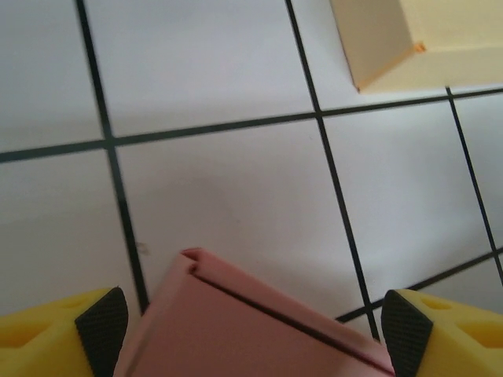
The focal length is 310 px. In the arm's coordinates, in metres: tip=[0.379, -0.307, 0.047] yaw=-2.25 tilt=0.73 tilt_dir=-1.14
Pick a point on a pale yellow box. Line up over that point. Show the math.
Pale yellow box: at (402, 45)
Spot straight below the gripper: (220, 288)
Gap right in the picture ≈ 0.070 m
Gap up in the picture ≈ 0.104 m
Picture right, in the arm's axes = (cos(yaw), sin(yaw)) = (cos(-2.25), sin(-2.25)) = (-0.628, -0.778)
Picture up, in the arm's axes = (-sin(yaw), cos(yaw)) = (0.778, -0.628)
Move = gap right × picture right + gap up × picture up = 0.070 × (-0.628, -0.778) + 0.104 × (0.778, -0.628) = (0.037, -0.120) m
Goal = tip + move = (0.379, -0.307) + (0.037, -0.120) = (0.416, -0.427) m
Length of the move = √(0.037² + (-0.120)²) = 0.126 m
Lined up to begin with (within 0.02 m)? 0.126 ≥ 0.02, so no
